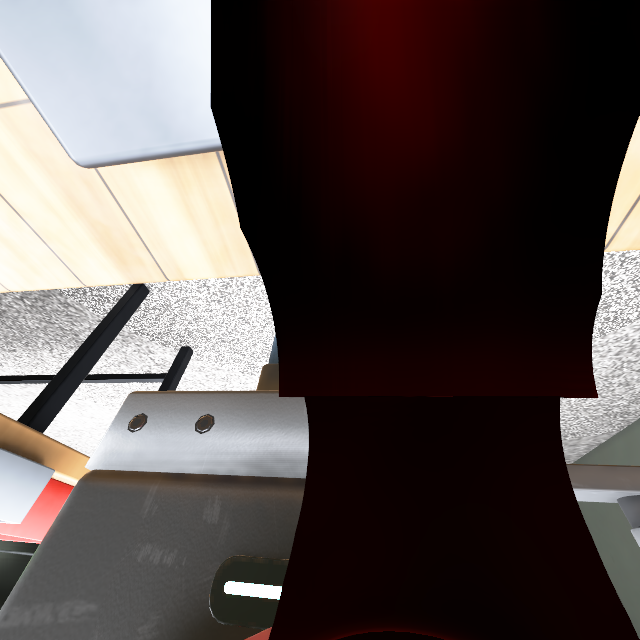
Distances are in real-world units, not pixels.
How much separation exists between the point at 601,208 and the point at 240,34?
2.5 centimetres

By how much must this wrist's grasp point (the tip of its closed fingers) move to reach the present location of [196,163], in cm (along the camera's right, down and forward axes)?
(-8.5, -9.5, 5.7)

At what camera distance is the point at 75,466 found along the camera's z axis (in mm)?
923

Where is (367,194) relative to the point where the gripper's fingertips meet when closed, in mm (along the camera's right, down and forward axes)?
(1, -2, -105)

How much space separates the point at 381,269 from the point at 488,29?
0.020m

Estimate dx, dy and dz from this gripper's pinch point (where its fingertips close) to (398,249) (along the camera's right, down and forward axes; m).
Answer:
(0.004, 0.004, -0.107)

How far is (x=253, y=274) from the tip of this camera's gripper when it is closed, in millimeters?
140

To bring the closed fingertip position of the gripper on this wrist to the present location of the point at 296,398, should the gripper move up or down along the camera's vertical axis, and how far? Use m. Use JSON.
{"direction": "down", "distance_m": 0.029}

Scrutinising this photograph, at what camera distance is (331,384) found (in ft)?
0.070

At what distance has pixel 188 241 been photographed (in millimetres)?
232

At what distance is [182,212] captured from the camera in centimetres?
21.3

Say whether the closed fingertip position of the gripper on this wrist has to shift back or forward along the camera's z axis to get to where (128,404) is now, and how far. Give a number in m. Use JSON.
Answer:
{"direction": "back", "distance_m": 0.058}

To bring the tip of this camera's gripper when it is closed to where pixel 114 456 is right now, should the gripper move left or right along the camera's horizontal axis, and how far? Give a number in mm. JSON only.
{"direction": "left", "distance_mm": 50}

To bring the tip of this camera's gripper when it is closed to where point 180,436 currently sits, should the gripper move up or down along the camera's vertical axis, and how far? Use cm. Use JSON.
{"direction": "down", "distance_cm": 3.7}

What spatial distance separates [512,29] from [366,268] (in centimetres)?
1.9

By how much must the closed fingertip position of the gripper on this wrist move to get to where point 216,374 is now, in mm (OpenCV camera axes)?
(-687, 370, 1727)

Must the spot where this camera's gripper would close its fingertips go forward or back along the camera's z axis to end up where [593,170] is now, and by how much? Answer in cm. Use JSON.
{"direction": "back", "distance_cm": 11.7}

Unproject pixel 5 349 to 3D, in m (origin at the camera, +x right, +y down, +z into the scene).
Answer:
(-2.042, 0.192, 1.825)

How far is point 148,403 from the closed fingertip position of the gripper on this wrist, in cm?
8.1

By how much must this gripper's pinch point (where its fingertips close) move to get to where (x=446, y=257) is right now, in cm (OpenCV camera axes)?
(0.7, 0.5, -10.8)
